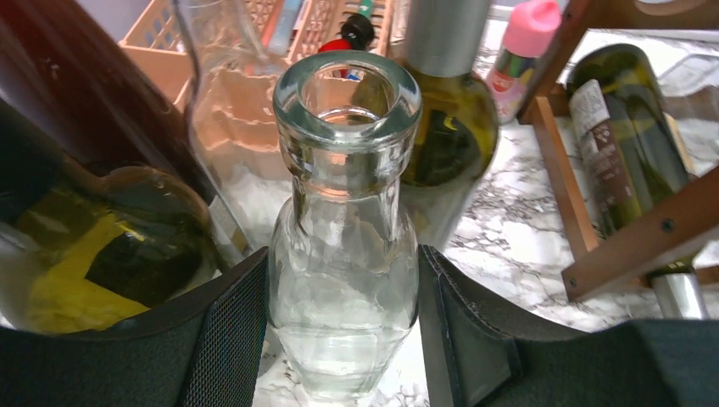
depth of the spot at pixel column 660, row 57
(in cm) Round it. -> 49 cm from the camera.
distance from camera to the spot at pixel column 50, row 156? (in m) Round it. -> It's about 0.10 m away.
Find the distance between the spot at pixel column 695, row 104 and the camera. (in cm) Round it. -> The depth is 40 cm.
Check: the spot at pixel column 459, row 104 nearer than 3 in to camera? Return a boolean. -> False
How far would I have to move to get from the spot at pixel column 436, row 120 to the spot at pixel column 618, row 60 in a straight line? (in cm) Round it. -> About 32 cm apart.
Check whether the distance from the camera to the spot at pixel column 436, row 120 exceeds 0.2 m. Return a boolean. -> False
